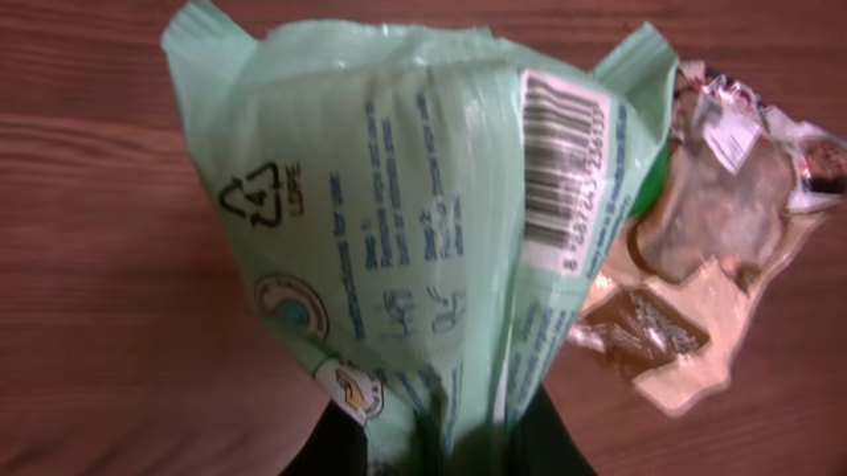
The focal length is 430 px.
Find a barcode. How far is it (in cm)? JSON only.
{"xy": [565, 110], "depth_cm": 6.7}
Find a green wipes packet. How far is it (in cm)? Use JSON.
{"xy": [421, 160], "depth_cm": 6.4}
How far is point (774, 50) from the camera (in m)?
0.33
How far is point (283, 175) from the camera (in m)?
0.06
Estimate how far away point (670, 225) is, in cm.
27.9
